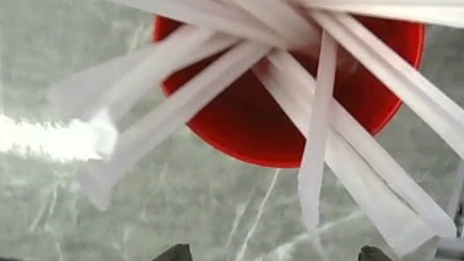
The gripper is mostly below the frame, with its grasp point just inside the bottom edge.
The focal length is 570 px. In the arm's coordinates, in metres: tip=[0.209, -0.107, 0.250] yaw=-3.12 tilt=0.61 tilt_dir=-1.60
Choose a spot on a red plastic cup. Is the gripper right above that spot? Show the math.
Red plastic cup: pixel (245, 126)
Spot straight below the gripper: (275, 176)
Gap right in the picture ~ -0.015 m
Gap up in the picture ~ 0.014 m
Picture right, in the arm's axes = (cos(yaw), sin(yaw)) = (cos(-3.12), sin(-3.12)) = (-1.000, -0.022)
Picture up, in the arm's axes = (-sin(yaw), cos(yaw)) = (0.022, -1.000)
Move = gap right * picture right + gap up * picture up = -0.015 * (-1.000, -0.022) + 0.014 * (0.022, -1.000) = (0.015, -0.014) m
Goal = tip + move = (0.209, -0.107) + (0.015, -0.014) = (0.224, -0.121) m
Length of the move = sqrt(0.015**2 + (-0.014)**2) = 0.021 m
Lined up (within 0.02 m)? 0.021 >= 0.02, so no
